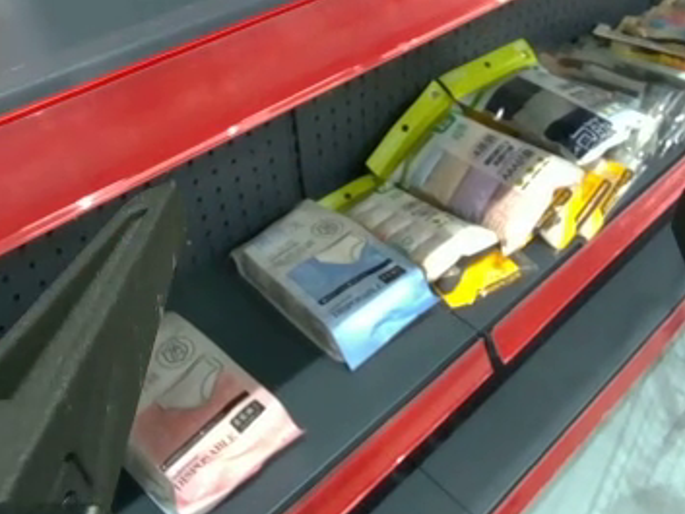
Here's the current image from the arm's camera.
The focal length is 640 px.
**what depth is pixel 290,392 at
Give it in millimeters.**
It's roughly 602 millimeters from the lens.

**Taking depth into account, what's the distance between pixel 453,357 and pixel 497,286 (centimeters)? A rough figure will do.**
Straight line: 10 centimeters.

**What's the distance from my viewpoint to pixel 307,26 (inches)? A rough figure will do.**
About 10 inches from the camera.

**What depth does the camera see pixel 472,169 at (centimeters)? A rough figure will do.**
Maybe 73 centimeters.

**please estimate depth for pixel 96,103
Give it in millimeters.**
Approximately 226 millimeters.

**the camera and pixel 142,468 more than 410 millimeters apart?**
Yep.

